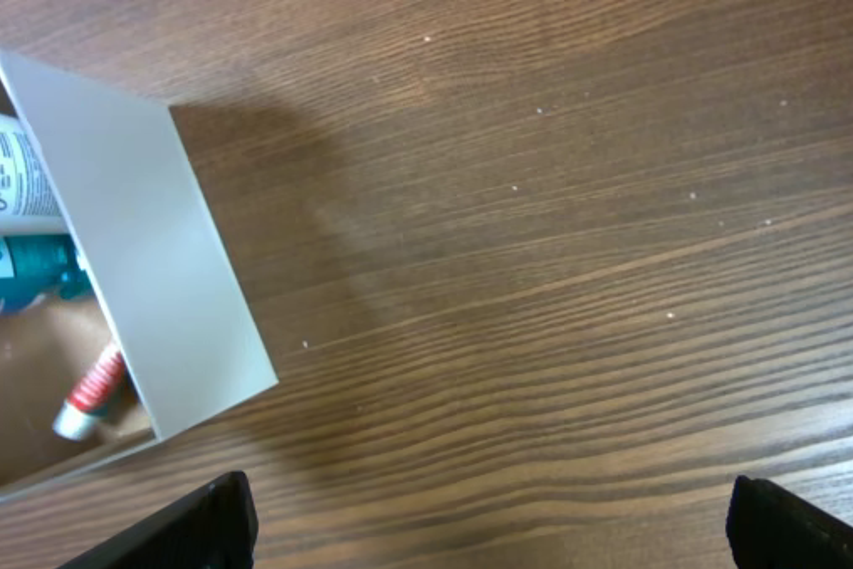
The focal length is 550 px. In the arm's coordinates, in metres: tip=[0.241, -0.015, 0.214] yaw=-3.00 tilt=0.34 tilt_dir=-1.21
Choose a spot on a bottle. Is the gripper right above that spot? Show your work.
Bottle: at (15, 208)
Going straight down, the gripper lands at: (538, 322)
Error right in the picture ≈ -0.227 m
Error up in the picture ≈ 0.061 m
Picture right, in the arm's axes = (cos(yaw), sin(yaw)) = (cos(-3.00), sin(-3.00)) = (-0.990, -0.141)
Picture up, in the arm's axes = (-sin(yaw), cos(yaw)) = (0.141, -0.990)
Move = error right × picture right + error up × picture up = -0.227 × (-0.990, -0.141) + 0.061 × (0.141, -0.990) = (0.233, -0.028) m
New position = tip + move = (0.241, -0.015) + (0.233, -0.028) = (0.474, -0.043) m
Distance to move = √(0.233² + (-0.028)²) = 0.235 m
Lined up (within 0.02 m)? 0.235 ≥ 0.02, so no
